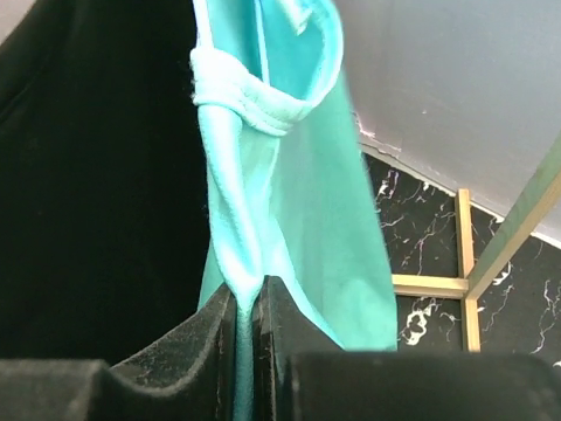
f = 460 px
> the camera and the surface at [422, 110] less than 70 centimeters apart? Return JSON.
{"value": true}
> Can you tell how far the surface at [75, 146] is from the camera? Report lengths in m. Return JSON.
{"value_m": 0.222}
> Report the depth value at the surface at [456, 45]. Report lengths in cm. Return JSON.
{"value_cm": 46.9}
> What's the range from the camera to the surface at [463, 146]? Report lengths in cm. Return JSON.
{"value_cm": 55.9}
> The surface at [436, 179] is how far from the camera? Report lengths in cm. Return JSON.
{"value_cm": 61.6}
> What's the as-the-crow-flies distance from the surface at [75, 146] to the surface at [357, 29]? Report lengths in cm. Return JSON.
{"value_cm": 40.5}
